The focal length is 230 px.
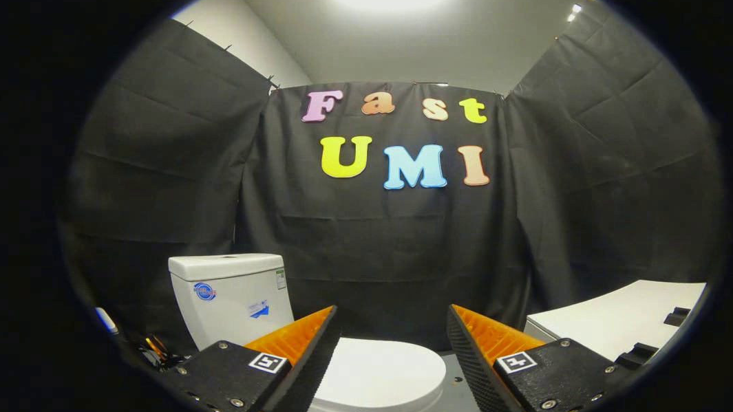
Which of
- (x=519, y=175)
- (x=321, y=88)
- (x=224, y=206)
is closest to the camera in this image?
(x=519, y=175)

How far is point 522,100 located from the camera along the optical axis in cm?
120.6

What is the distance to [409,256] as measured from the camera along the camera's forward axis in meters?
1.226

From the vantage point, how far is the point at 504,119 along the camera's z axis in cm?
139.5

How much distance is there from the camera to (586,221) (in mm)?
625

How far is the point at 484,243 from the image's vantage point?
1188 mm

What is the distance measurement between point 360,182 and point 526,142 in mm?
1123

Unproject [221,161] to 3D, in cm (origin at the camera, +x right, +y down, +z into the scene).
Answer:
(-102.6, -36.0, 131.1)

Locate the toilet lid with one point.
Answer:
(383, 377)

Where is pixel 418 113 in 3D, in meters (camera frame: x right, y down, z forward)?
(0.366, -0.804, 1.528)

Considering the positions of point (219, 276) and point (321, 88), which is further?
point (321, 88)

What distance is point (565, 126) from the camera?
31.00 inches

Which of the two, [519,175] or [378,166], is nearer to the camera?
[519,175]

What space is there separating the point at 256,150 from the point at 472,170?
5.107 feet

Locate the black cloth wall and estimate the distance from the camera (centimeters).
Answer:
(394, 260), 122.9 centimeters

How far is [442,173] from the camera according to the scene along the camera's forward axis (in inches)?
53.29

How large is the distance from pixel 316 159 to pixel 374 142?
0.414 meters

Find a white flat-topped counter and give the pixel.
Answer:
(614, 320)

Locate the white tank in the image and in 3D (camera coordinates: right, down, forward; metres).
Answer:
(232,295), at (-0.324, 0.230, 0.422)

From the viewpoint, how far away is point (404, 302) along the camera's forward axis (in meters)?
1.145

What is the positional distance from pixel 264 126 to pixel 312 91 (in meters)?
0.555
